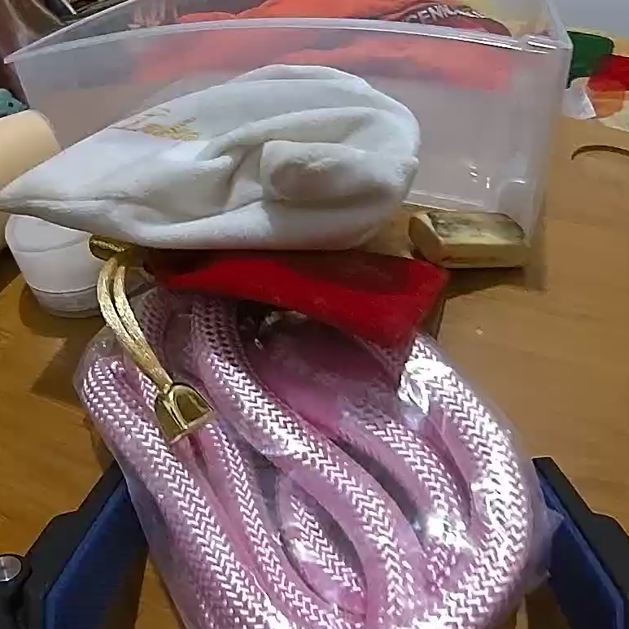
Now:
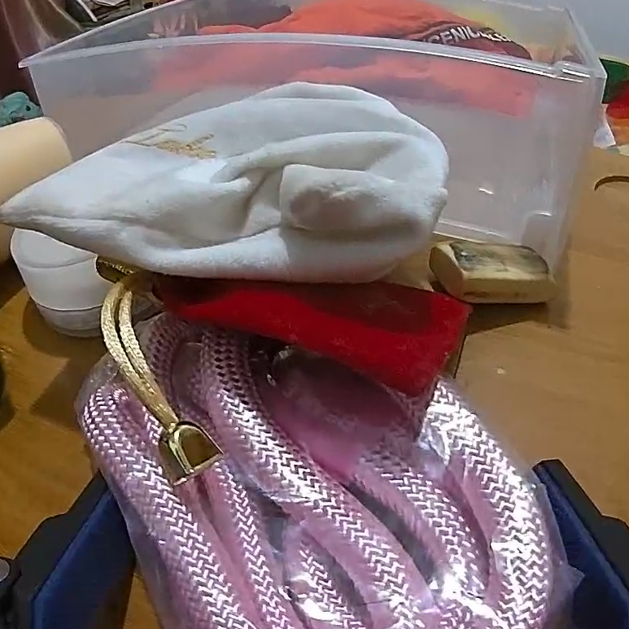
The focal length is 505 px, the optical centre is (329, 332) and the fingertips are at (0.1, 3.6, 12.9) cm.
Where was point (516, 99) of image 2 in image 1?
[495, 75]
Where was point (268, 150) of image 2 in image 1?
[248, 129]
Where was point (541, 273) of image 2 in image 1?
[516, 238]
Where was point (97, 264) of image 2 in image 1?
[90, 245]
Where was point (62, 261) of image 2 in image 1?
[56, 244]
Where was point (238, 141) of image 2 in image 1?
[219, 123]
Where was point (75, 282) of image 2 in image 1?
[69, 264]
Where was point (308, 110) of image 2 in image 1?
[287, 90]
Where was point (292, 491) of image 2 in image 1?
[281, 445]
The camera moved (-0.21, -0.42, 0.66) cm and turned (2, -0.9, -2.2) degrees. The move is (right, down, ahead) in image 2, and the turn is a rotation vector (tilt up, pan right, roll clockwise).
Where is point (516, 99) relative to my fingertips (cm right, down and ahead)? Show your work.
Same point in image 1: (495, 75)
Lens distortion: too large to triangulate
Depth by eye ≈ 13.1 cm
Right of the camera ≈ 5.5 cm
Down from the camera ≈ -6.9 cm
From the fingertips = (right, down, depth) − fingertips = (5.5, -6.9, 13.1) − (0.1, 3.6, 12.9) = (5.4, -10.5, 0.2) cm
If I closed now, would that point be between the fingertips? no
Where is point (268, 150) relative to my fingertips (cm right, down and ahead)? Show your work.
Same point in image 1: (248, 129)
Lens distortion: too large to triangulate
Depth by eye ≈ 11.0 cm
Right of the camera ≈ -1.4 cm
Down from the camera ≈ -4.2 cm
From the fingertips = (right, down, depth) − fingertips = (-1.4, -4.2, 11.0) − (0.1, 3.6, 12.9) = (-1.5, -7.8, -1.9) cm
If I closed now, would that point be between the fingertips? no
